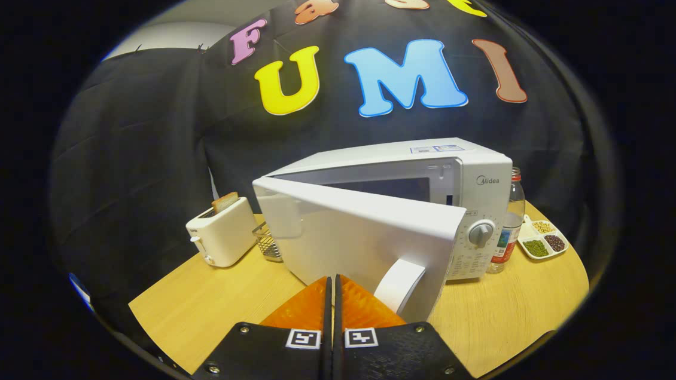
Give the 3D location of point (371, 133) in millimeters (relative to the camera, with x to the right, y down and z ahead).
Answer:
(105, -207, 595)

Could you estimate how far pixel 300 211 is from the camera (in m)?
0.20

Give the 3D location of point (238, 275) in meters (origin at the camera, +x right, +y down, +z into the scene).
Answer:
(-0.255, 0.248, 0.412)

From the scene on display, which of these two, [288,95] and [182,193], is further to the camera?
[182,193]

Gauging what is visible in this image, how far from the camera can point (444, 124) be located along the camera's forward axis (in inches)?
19.13

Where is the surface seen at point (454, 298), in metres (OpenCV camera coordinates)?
(0.191, 0.196, 0.226)

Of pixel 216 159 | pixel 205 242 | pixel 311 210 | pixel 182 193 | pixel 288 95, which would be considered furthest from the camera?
pixel 216 159

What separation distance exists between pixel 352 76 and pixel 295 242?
0.60 metres

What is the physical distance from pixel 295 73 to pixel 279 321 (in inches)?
31.67

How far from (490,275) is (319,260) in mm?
308

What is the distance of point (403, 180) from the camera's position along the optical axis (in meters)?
0.23

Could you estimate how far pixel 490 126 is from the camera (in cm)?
42.1

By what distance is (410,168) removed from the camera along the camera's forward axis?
226mm

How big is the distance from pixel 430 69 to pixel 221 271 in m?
0.91

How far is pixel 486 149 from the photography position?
0.22 meters

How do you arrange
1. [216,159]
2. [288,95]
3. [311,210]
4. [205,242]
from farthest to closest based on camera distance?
1. [216,159]
2. [288,95]
3. [205,242]
4. [311,210]

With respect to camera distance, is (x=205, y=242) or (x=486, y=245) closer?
(x=486, y=245)

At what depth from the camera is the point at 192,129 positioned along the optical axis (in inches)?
31.48

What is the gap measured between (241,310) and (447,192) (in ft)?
1.42

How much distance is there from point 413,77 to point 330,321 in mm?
651

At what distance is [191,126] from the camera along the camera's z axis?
2.575 ft

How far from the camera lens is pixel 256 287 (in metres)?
0.36
